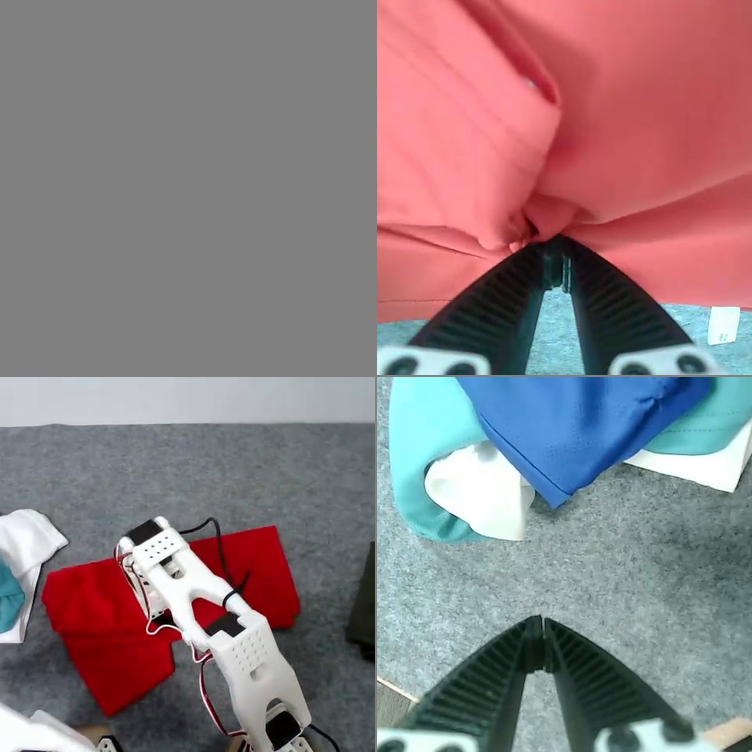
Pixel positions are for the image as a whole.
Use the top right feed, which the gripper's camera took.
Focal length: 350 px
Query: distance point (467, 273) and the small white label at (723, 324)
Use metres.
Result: I get 0.135 m.
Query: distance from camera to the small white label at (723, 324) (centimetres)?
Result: 18.4 cm, roughly.
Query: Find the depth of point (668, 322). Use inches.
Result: About 3.4 in.
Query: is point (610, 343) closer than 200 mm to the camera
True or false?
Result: true
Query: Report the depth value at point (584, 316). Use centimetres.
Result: About 9.3 cm.
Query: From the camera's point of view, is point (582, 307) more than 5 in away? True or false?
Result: false
